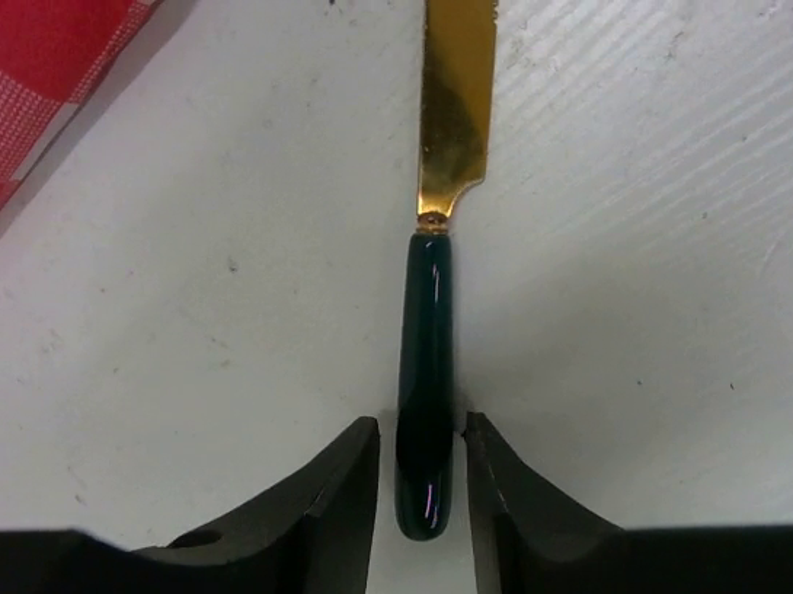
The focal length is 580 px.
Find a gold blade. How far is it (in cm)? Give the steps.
Position in the image: (460, 29)
Opposite edges: (421, 113), (490, 117)
Apparent size = sqrt((490 - 421)**2 + (117 - 113)**2) = 69 px
Real size ~ 1.6 cm
Depth = focal length * real size / apparent size = 580 * 1.6 / 69 = 13.4 cm
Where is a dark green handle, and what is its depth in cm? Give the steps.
Position in the image: (425, 396)
Opposite edges: (420, 539), (433, 235)
Apparent size = sqrt((433 - 420)**2 + (539 - 235)**2) = 304 px
Real size ~ 8.1 cm
Depth = focal length * real size / apparent size = 580 * 8.1 / 304 = 15.5 cm
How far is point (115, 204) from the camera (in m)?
0.16
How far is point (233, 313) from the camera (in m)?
0.16
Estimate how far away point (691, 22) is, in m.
0.12
